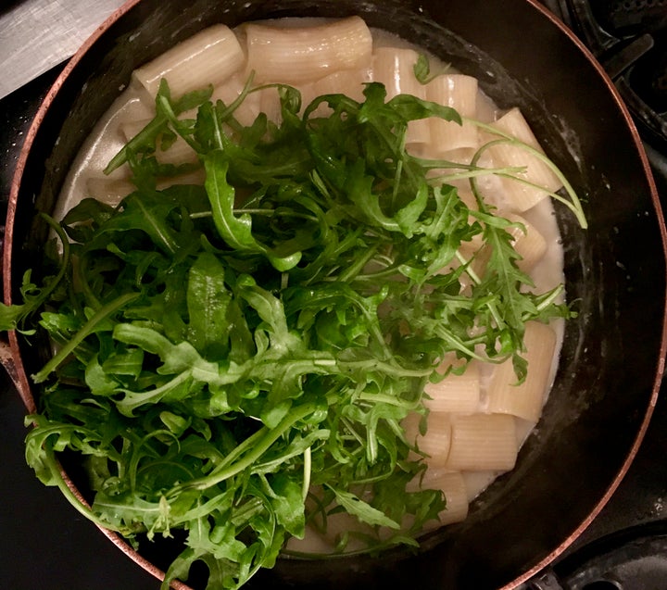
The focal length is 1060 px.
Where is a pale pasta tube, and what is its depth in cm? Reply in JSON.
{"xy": [307, 49], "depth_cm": 43.3}
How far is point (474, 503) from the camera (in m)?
0.46
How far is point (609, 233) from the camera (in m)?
0.44
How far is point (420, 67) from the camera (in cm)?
44.0
